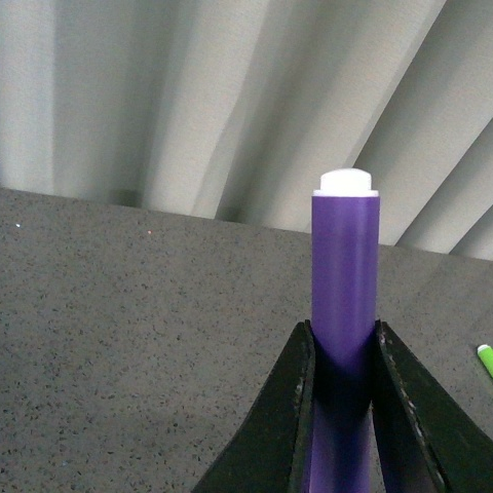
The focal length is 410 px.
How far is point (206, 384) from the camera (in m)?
0.29
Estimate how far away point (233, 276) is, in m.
0.39
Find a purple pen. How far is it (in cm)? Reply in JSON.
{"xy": [345, 202], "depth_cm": 8.5}
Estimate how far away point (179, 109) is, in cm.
35.9
